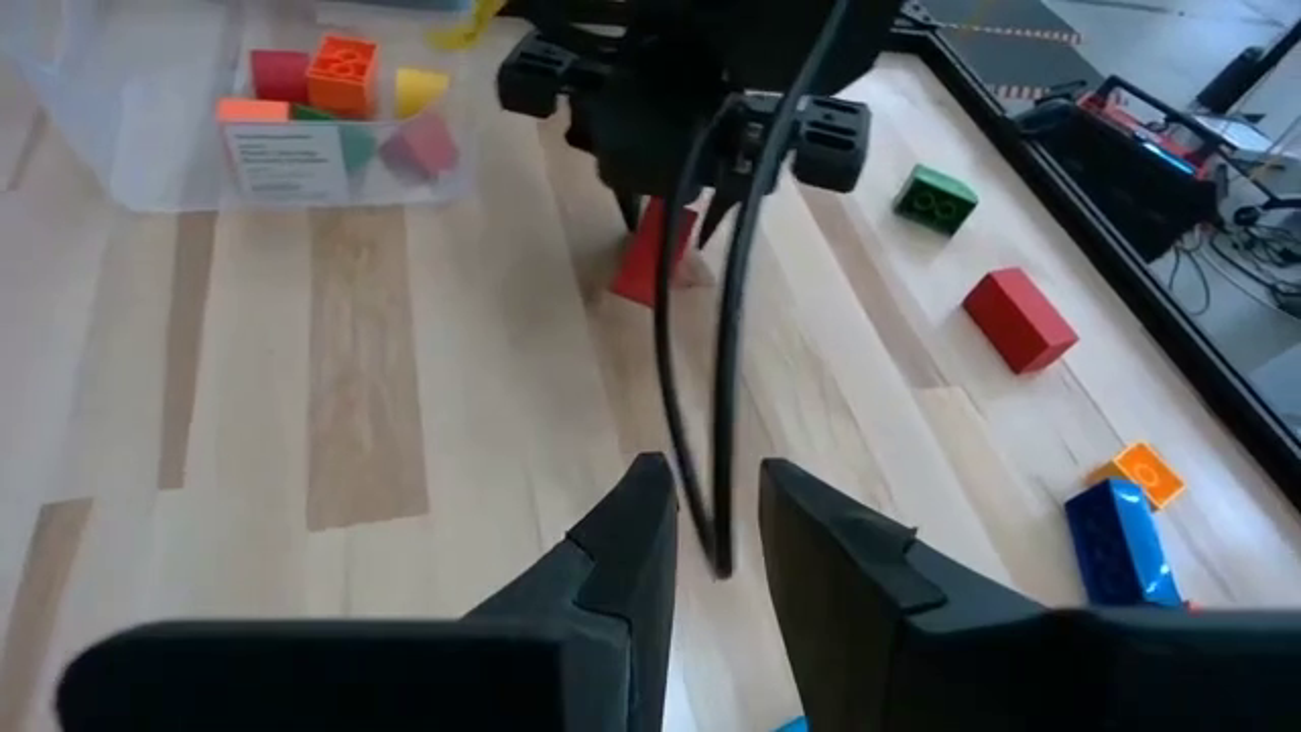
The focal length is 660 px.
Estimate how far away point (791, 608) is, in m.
0.091
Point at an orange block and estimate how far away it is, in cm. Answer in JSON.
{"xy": [346, 64], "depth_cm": 38.7}
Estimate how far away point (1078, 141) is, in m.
1.852
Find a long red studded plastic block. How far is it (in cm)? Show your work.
Pixel: (1009, 308)
Endpoints: (982, 278), (1052, 361)
Apparent span = sqrt((1052 - 982)**2 + (361 - 278)**2) = 109 px
Actual span ~ 6.5 cm
Distance = focal length * actual span / apparent span = 660 * 6.5 / 109 = 39.4 cm
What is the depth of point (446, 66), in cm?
46.3
